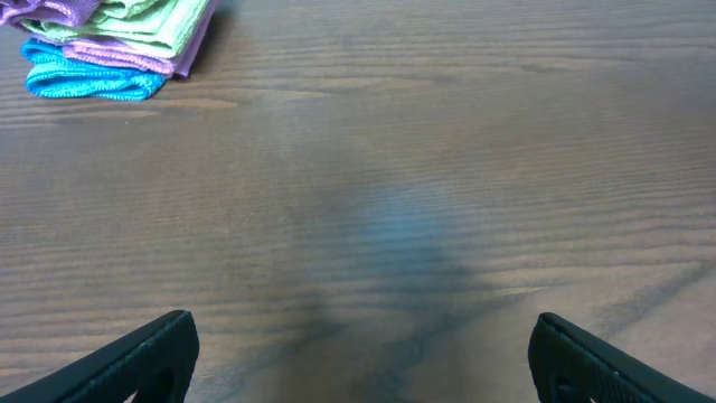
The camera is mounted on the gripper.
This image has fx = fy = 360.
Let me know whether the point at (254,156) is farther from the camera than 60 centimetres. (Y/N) N.
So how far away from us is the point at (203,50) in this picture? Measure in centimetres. 32.4 centimetres.
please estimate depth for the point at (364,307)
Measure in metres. 0.194 metres.
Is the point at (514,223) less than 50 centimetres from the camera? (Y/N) Y.
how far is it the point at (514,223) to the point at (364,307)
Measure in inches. 4.2 inches.
